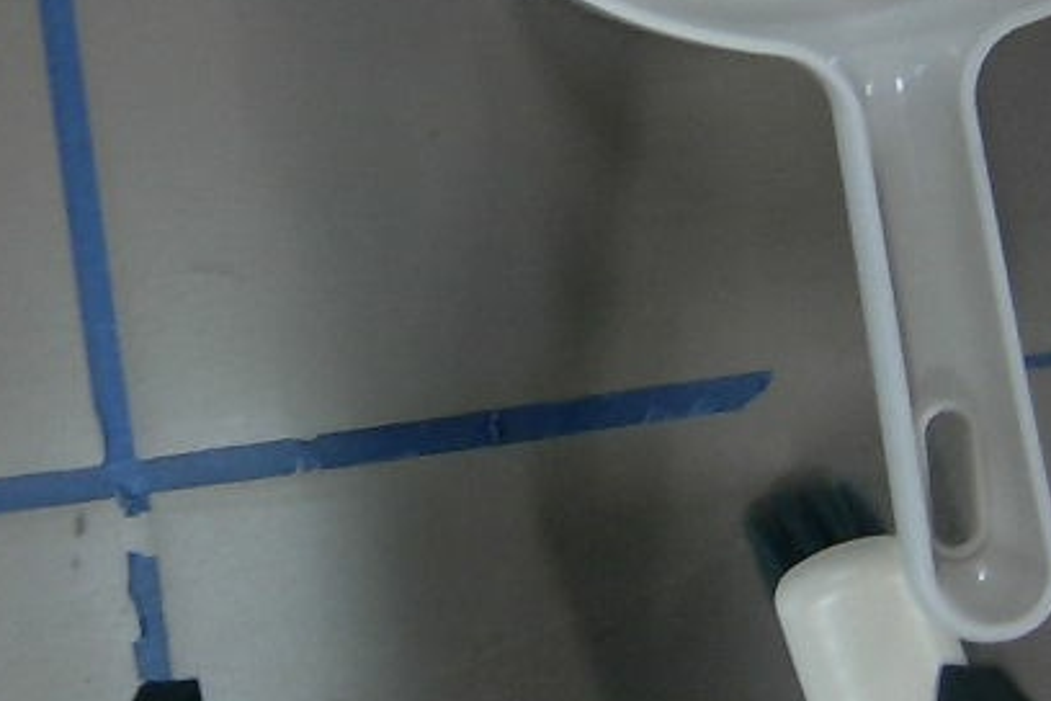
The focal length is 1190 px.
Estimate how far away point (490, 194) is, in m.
0.334
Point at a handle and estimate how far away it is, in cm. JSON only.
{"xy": [956, 411], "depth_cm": 26.0}
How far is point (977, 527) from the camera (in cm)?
25.9
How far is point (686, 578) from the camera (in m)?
0.337
